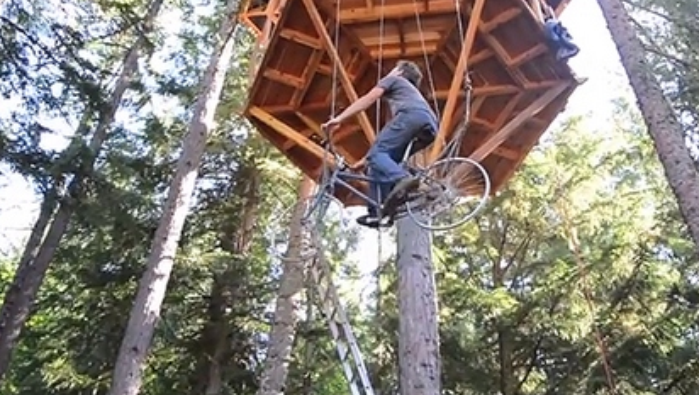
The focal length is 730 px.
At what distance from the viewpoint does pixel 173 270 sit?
11.3m

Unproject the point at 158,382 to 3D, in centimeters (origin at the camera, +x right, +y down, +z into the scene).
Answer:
(-312, 302, 1199)

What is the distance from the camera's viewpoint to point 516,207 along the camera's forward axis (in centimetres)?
1090

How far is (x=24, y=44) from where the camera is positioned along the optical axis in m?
8.76

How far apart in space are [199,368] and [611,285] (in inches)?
259

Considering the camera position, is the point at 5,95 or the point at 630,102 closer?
the point at 5,95

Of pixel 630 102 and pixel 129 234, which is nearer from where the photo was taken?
pixel 129 234

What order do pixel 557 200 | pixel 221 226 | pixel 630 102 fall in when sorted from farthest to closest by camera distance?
pixel 630 102
pixel 221 226
pixel 557 200

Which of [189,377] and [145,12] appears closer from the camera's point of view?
[189,377]

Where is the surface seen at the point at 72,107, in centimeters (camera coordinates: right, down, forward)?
(-428, -139, 1116)

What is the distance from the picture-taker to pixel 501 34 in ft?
25.6

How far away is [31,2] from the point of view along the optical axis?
9950 mm

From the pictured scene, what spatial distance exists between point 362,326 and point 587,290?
5.59 meters

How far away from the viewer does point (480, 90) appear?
8.43m

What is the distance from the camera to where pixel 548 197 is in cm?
1070

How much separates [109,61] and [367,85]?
29.1ft

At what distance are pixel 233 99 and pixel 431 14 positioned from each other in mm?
5839

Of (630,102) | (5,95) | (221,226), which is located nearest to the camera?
(5,95)

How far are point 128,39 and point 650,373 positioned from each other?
1192cm

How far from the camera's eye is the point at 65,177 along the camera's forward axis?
8.70 meters

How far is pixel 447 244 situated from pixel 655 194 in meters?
5.59

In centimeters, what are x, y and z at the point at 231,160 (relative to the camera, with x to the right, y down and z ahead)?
(-208, -66, 1276)

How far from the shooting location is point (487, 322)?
10.4 meters
